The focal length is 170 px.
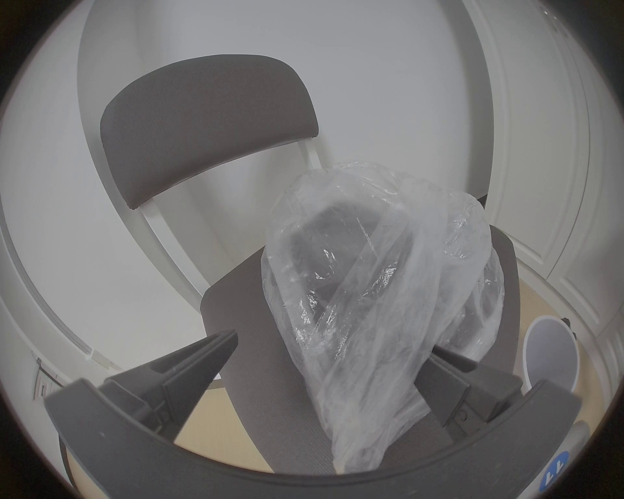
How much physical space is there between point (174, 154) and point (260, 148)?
14.3cm

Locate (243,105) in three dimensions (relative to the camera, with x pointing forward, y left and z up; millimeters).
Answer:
(206, 109, 235)

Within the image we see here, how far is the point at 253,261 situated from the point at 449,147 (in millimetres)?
917

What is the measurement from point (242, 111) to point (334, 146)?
0.320 m

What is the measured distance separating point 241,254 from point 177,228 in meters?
0.305

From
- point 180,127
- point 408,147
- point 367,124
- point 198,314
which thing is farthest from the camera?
point 408,147

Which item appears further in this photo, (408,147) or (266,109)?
(408,147)

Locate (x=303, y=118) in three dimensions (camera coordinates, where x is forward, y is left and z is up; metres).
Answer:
(0.287, 0.016, 0.268)

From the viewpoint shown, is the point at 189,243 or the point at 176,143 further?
the point at 189,243

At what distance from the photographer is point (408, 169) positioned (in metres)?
0.557

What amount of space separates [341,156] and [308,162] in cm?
17.2

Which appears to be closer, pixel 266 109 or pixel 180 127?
pixel 180 127

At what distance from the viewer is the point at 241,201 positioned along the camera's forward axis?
18.05 inches

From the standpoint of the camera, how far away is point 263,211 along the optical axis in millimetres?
493

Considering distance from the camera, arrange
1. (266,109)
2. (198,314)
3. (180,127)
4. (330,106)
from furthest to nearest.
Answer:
(330,106), (198,314), (266,109), (180,127)

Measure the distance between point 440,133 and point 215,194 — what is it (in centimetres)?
88.2

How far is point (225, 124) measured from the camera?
0.649 feet

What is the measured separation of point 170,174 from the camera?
0.560 feet

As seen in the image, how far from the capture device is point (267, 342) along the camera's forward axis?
149 mm

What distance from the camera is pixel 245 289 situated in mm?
220

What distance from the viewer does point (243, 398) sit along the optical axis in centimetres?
10.9

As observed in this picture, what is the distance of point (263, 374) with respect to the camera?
12.3 centimetres

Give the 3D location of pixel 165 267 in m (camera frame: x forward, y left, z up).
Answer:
(0.226, 0.247, -0.028)
